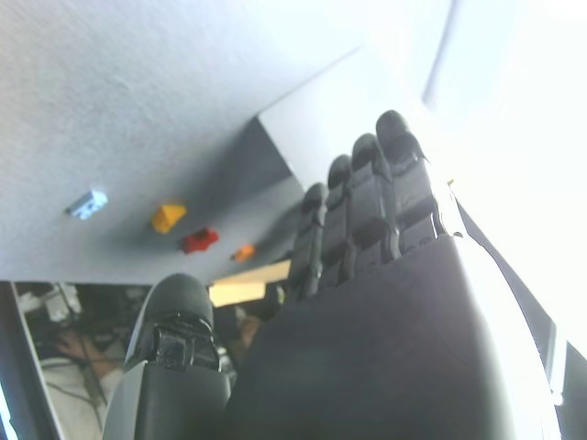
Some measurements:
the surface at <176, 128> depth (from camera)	11.2 inches.
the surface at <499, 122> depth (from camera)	16.4 inches.
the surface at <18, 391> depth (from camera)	18.6 inches.
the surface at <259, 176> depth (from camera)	17.4 inches.
